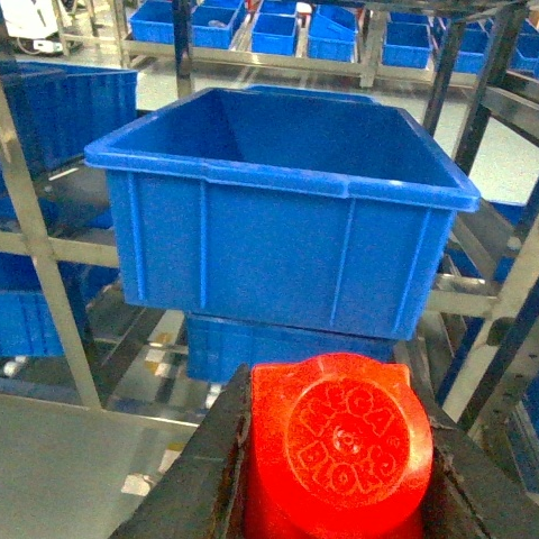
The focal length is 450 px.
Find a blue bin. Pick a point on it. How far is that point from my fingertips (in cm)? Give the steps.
Where the fingertips would meet: pixel (319, 380), depth ~ 10.1 cm
Blue bin: pixel (273, 240), depth ~ 43.1 cm
Forward = object depth - fingertip depth = 43.1 - 10.1 = 33.0 cm
Right of the fingertips ~ -1.5 cm
Down from the fingertips ~ -5.9 cm
Total distance = sqrt(forward**2 + right**2 + down**2) = sqrt(33.0**2 + (-1.5)**2 + (-5.9)**2) = 33.6 cm
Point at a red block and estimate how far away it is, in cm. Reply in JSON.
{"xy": [346, 444], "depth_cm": 7.1}
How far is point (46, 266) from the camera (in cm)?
67.3
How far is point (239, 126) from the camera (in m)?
0.841
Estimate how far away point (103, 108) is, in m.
1.074
